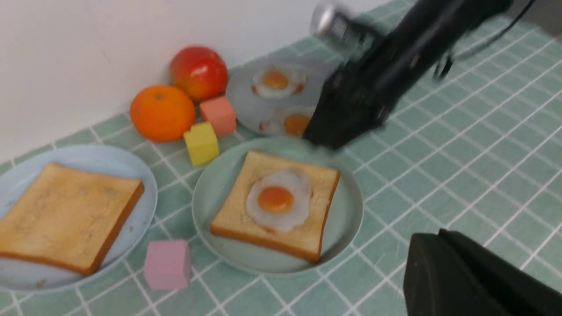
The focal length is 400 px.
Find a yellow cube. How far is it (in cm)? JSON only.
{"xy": [202, 141], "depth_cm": 47.0}
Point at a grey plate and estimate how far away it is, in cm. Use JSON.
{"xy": [256, 108], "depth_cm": 56.5}
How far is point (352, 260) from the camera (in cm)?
40.7
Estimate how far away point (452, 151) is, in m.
0.527
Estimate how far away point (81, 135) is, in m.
0.520
